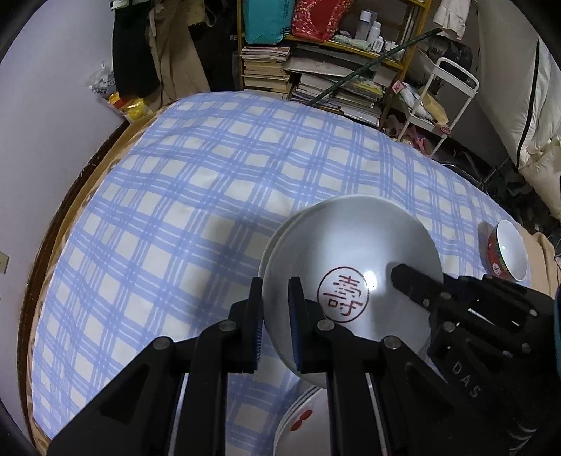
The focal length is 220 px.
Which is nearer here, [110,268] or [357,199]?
[357,199]

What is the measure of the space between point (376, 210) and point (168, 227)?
0.675 feet

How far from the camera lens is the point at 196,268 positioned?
0.670 ft

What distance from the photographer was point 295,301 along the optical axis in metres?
0.10

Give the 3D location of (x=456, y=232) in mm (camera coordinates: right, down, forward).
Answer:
(273, 5, 248)

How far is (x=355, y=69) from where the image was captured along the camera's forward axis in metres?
0.70

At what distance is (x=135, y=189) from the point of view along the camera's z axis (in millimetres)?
247

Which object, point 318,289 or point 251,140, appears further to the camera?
point 251,140

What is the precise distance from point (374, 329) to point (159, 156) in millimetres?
332

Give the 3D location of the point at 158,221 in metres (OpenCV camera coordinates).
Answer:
(-0.136, -0.008, 0.222)

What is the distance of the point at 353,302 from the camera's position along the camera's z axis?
144 mm

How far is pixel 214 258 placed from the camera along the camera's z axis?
21.0cm

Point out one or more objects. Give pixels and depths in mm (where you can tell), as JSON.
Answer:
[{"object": "round white glazed bowl", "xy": [351, 281], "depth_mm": 147}, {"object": "blue-and-white plaid cloth", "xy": [210, 193], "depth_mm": 242}, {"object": "yellow-framed shelf", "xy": [333, 39]}]

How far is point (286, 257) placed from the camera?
123mm

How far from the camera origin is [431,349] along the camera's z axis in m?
0.07

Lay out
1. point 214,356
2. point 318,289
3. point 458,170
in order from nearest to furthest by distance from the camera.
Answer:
point 214,356 < point 318,289 < point 458,170

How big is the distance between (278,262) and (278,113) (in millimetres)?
294

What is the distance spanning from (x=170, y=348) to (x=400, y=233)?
0.14 metres
